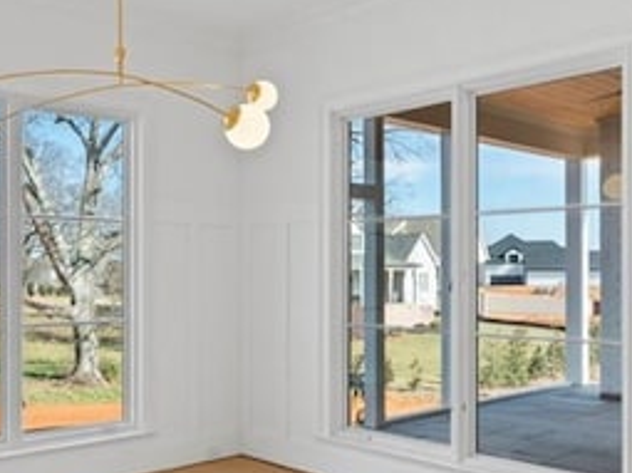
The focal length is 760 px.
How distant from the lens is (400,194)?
513cm

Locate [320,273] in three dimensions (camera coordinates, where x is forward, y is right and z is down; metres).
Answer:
(5.27, 0.00, 0.26)

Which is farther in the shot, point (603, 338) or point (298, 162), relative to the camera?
point (298, 162)

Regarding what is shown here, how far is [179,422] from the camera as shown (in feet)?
17.3

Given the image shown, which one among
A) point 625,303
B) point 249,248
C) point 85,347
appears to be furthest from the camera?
point 249,248

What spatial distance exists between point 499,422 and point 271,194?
2.19 m

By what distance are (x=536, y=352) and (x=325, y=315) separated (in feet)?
4.51

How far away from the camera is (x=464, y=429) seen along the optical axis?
458cm

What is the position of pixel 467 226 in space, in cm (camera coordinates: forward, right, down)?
(469, 84, -5)

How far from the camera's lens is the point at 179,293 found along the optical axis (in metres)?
5.30

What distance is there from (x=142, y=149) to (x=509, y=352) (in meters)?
2.64

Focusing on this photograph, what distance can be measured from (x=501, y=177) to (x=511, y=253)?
0.44 meters

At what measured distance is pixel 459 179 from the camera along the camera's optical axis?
471cm

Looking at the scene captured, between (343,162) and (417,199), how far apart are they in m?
0.60

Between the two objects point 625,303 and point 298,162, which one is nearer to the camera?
point 625,303

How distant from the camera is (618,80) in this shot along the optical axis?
4.20 m

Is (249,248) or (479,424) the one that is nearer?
(479,424)

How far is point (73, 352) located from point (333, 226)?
193cm

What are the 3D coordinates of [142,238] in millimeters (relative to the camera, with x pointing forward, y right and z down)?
(5075, -1193, 18)

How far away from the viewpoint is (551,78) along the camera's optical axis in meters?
4.40

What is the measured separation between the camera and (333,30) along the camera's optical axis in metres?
5.26

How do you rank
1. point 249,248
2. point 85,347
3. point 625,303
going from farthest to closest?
point 249,248, point 85,347, point 625,303

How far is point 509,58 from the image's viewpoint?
175 inches
